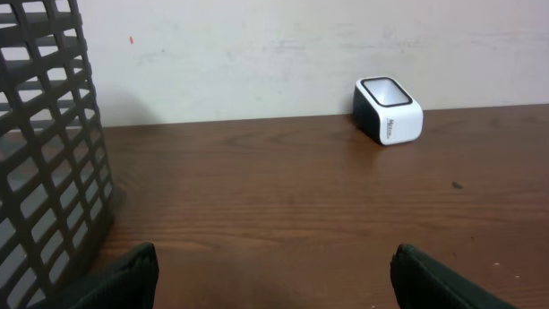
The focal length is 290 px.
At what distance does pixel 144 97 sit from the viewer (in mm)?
579

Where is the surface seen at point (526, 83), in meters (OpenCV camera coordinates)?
(0.553, -0.156, 0.637)

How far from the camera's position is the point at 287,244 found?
0.322 m

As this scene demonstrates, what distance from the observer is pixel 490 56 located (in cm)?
59.9

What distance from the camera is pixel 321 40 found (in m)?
0.555

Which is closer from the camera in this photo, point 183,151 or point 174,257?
point 174,257

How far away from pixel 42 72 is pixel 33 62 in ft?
0.037

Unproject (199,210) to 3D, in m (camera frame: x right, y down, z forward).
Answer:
(-0.097, 0.072, 0.375)

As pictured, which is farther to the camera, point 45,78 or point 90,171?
point 90,171

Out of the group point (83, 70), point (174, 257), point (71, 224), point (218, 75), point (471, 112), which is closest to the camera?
point (71, 224)

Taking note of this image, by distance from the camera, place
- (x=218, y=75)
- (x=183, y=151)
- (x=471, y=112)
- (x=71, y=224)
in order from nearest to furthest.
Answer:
(x=71, y=224) < (x=183, y=151) < (x=218, y=75) < (x=471, y=112)

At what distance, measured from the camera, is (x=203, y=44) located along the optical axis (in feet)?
1.769

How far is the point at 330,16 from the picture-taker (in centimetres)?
53.5

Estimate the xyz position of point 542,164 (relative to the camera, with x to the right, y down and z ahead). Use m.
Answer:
(0.418, 0.015, 0.452)

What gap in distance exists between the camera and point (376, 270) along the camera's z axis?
0.950ft

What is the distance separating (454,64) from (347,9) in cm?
26.3

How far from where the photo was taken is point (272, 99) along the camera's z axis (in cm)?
60.4

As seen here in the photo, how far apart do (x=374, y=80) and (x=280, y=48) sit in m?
0.187

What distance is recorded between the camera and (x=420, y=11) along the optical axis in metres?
0.543

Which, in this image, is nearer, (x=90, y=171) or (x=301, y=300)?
(x=301, y=300)

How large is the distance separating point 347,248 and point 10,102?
1.017 feet

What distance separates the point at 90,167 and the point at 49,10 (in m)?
0.146

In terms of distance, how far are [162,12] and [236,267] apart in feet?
1.473
